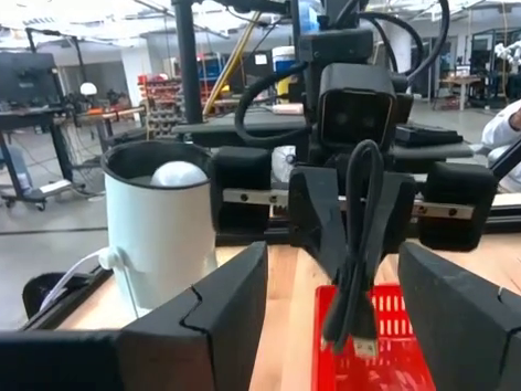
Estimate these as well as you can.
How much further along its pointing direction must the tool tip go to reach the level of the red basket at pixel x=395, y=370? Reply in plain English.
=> Along where the gripper points, the separation between its tips and the red basket at pixel x=395, y=370 is 0.143 m.
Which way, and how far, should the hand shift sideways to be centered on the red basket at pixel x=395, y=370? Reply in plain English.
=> The left-right offset of the red basket at pixel x=395, y=370 with respect to the end effector is 0.070 m to the right.
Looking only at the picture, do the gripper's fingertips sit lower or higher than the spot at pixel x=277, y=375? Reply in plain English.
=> The gripper's fingertips are higher in the picture.
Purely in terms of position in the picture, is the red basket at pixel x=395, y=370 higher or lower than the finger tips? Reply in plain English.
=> In the picture, the red basket at pixel x=395, y=370 appears lower than the finger tips.
